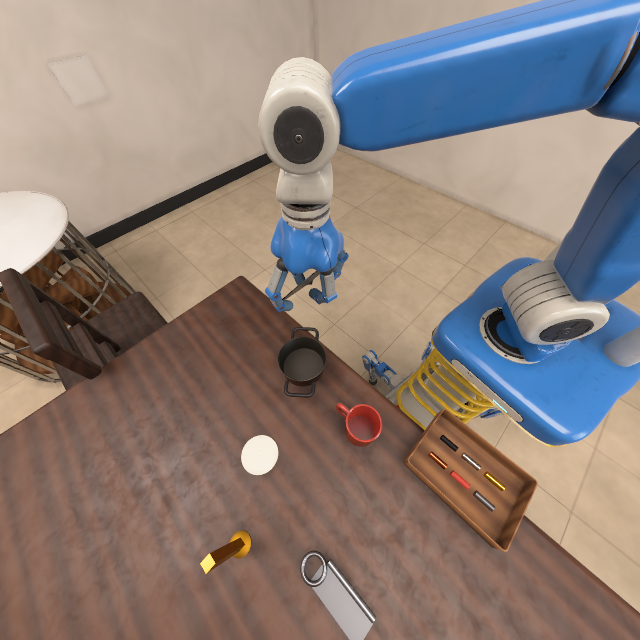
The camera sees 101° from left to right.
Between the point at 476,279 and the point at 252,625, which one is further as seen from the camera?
the point at 476,279

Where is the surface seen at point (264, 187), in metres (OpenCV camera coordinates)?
(-0.561, -1.339, 2.659)

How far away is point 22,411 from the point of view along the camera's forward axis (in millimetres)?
1467

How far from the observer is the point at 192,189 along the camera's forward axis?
2.486 m

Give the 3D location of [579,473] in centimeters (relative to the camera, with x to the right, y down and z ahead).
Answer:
(123.7, 73.2, 125.4)

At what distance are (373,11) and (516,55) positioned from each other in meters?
2.935

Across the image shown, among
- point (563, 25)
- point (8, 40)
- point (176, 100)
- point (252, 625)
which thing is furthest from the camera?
point (176, 100)

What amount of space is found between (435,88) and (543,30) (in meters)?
0.068

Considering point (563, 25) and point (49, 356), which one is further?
point (49, 356)

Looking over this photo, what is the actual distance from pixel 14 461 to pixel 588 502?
2.085 metres

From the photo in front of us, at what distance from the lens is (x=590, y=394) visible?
0.481 m

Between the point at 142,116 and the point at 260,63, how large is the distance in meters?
1.144

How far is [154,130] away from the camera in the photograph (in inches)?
80.75

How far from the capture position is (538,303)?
0.429m

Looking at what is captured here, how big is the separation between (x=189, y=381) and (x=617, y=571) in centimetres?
181.4

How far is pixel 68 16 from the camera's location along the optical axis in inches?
58.37

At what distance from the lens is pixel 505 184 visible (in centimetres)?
214.6

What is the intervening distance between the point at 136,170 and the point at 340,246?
101.05 inches

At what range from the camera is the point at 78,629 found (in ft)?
1.565

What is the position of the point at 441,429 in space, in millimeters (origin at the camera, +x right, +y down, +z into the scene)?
(299, 270, 648)

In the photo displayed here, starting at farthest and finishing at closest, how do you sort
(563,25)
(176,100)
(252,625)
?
(176,100) > (252,625) > (563,25)

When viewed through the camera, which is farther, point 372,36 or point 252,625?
point 372,36

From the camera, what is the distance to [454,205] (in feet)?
7.981
